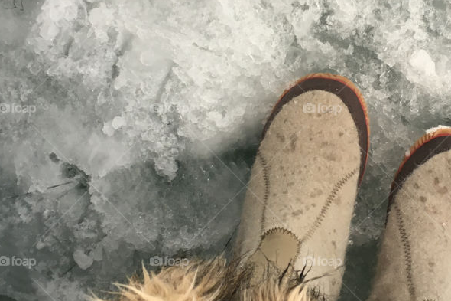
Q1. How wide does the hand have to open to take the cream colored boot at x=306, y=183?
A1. 89 mm

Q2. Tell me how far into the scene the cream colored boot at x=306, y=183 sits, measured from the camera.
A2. 690 mm

